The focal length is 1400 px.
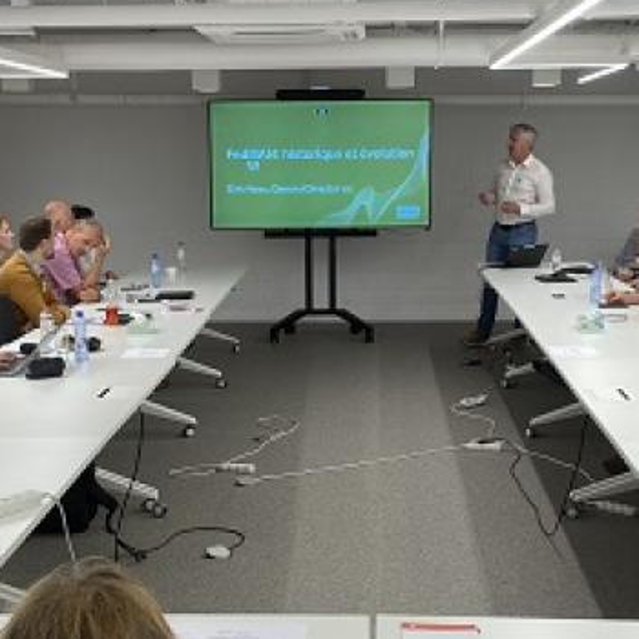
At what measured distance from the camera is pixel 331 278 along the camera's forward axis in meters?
13.2

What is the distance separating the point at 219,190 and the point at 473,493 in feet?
22.3

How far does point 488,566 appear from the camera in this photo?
18.9 ft

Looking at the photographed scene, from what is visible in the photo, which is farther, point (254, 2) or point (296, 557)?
point (254, 2)

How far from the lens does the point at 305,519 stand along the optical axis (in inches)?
257

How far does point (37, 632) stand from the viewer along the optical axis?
1566 millimetres

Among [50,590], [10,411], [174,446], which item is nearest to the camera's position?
[50,590]

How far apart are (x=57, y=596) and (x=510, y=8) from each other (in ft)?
30.3

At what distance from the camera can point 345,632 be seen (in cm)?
290

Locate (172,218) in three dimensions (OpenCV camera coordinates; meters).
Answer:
(-1.47, -1.01, 14.08)

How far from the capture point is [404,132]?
43.0ft

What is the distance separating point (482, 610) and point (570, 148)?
932cm

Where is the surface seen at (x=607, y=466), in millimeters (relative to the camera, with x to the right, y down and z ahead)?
(1515, 776, 7382)

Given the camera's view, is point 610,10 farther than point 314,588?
Yes

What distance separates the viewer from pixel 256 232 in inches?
553

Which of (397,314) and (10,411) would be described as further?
(397,314)

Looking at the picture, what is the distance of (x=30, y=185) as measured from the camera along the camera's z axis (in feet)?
46.4

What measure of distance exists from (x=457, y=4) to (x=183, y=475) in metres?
4.80

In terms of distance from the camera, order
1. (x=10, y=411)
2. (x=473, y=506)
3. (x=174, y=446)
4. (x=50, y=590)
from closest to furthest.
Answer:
1. (x=50, y=590)
2. (x=10, y=411)
3. (x=473, y=506)
4. (x=174, y=446)

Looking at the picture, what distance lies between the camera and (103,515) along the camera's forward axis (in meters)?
6.55

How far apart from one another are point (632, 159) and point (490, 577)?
29.8 ft

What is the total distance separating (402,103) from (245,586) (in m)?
8.17

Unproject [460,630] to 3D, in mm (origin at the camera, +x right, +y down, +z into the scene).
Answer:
(295, 648, 2889)
